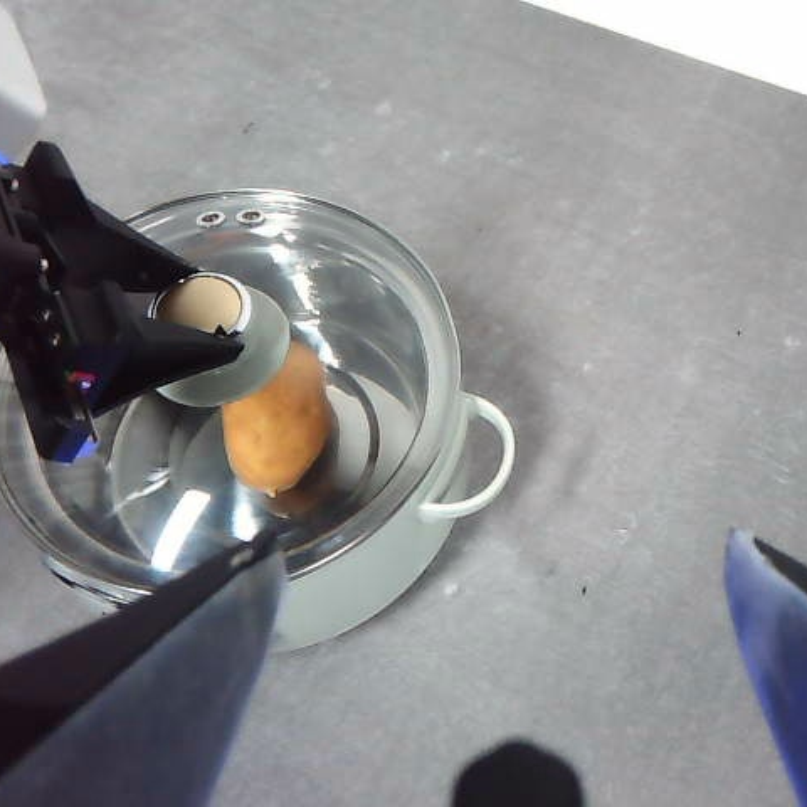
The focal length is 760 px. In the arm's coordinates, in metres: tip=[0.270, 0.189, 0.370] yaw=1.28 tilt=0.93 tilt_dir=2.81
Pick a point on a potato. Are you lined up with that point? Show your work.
Potato: pixel (276, 426)
Where the gripper would land if lowered straight down: (461, 776)
Gap right in the picture ≈ -0.112 m
Gap up in the picture ≈ 0.161 m
Picture right, in the arm's axes = (cos(yaw), sin(yaw)) = (cos(1.28), sin(1.28)) = (0.287, 0.958)
Picture up, in the arm's axes = (-sin(yaw), cos(yaw)) = (-0.958, 0.287)
Move = gap right × picture right + gap up × picture up = -0.112 × (0.287, 0.958) + 0.161 × (-0.958, 0.287) = (-0.186, -0.061) m
New position = tip + move = (0.270, 0.189) + (-0.186, -0.061) = (0.084, 0.128) m
Length of the move = √((-0.186)² + (-0.061)²) = 0.196 m
Lined up (within 0.02 m)? 0.196 ≥ 0.02, so no
